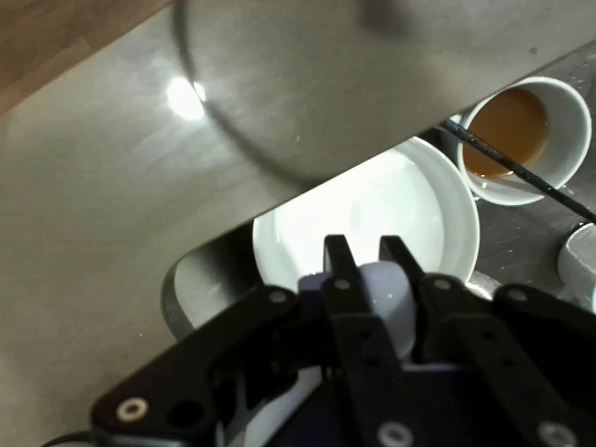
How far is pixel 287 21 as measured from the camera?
0.178 meters

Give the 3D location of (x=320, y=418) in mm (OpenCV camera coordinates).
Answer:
(4, 36, 83)

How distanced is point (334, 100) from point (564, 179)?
217 millimetres

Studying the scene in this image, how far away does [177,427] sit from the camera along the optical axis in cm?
7.8

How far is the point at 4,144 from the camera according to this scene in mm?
197

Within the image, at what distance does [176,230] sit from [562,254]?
0.353 m

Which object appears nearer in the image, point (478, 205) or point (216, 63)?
point (216, 63)

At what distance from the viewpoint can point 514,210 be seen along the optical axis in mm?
403

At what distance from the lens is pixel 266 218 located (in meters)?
0.334

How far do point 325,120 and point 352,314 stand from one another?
0.348 feet

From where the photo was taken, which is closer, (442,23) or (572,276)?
(442,23)

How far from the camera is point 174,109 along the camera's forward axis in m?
0.190

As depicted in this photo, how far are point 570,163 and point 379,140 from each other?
0.202 metres

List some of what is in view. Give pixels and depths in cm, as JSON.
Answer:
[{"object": "cup", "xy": [569, 139], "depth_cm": 32.4}, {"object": "thin dark stick", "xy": [559, 198], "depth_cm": 31.9}]

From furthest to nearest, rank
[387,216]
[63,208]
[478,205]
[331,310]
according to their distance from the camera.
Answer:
[478,205], [387,216], [63,208], [331,310]

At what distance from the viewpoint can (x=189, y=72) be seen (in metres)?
0.185

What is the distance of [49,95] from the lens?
0.190 meters

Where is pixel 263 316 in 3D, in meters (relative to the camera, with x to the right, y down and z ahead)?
(-0.009, 0.023, 0.112)
